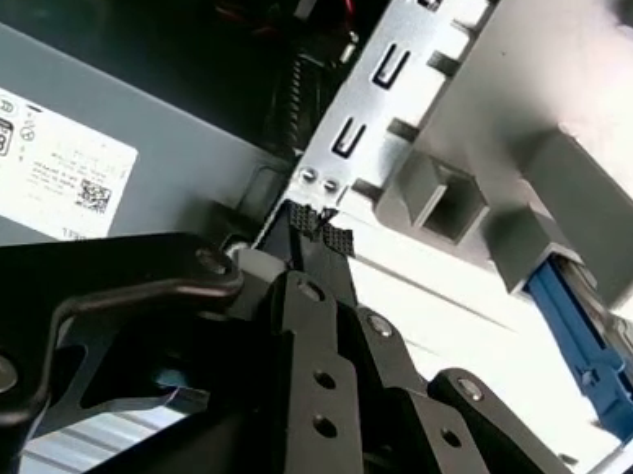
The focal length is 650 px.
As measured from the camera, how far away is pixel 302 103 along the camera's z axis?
0.262 m

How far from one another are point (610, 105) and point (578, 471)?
0.938ft

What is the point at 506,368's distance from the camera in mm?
443

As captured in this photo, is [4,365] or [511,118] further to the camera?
[511,118]

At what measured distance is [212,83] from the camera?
22.8cm

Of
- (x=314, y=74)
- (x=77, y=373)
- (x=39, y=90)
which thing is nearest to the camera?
(x=77, y=373)

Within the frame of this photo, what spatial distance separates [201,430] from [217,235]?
12.6cm

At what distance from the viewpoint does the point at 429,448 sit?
0.291 feet

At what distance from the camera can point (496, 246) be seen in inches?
15.32

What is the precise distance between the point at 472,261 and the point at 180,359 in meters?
0.312

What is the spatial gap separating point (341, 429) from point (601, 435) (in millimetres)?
454

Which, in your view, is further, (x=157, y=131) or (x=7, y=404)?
(x=157, y=131)

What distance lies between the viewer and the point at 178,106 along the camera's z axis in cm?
19.5

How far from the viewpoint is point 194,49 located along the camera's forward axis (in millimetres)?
251

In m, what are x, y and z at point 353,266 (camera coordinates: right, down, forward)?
(0.022, 0.019, 0.402)

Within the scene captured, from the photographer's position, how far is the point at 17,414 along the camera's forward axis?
0.212 feet

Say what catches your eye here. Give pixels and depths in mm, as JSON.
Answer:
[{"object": "disk", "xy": [578, 349], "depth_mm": 297}]

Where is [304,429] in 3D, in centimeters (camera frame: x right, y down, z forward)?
(-0.2, 2.4, 8.0)
